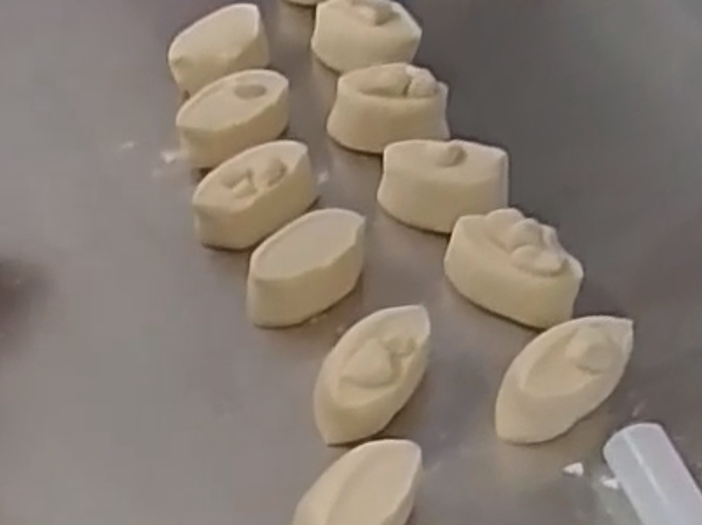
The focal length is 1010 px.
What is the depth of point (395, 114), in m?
0.538
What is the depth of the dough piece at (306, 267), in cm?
49.4
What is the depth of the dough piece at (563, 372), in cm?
44.6
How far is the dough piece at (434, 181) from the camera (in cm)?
52.8
